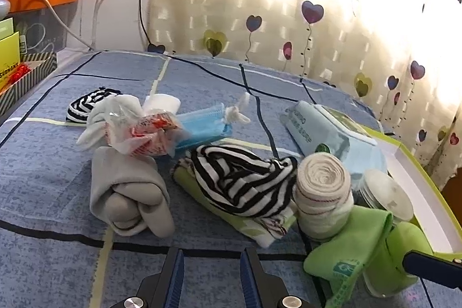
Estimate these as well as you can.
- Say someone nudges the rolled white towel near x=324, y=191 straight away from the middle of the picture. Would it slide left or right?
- right
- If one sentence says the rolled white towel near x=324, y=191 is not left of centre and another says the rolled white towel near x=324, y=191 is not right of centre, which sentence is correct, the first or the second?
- the first
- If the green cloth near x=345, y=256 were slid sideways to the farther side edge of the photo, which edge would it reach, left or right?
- left
